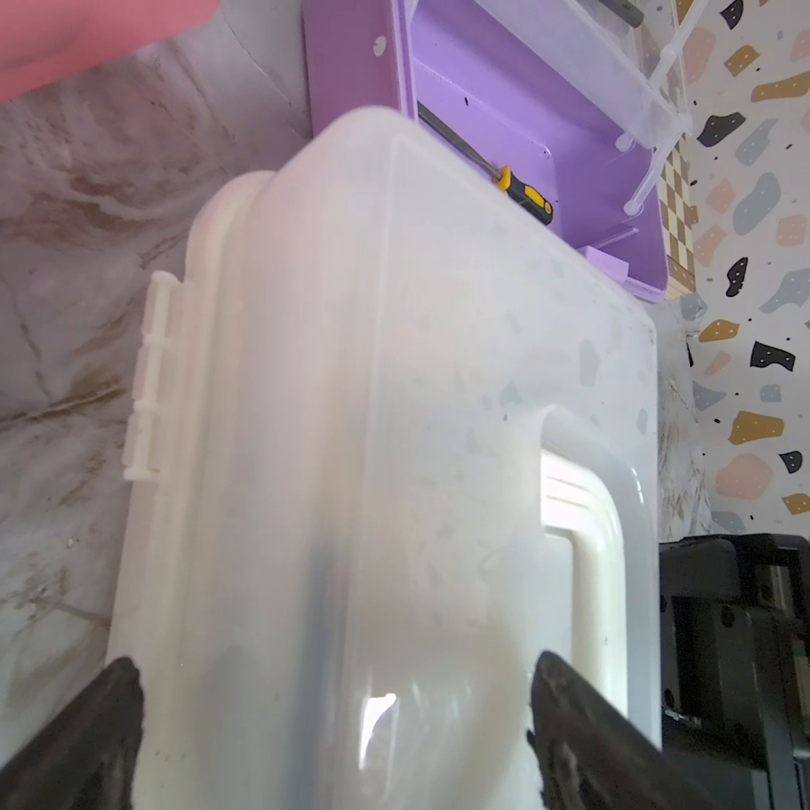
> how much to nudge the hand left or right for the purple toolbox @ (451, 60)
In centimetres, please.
7.3 centimetres right
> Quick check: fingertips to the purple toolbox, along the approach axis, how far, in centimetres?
approx. 29.8 centimetres
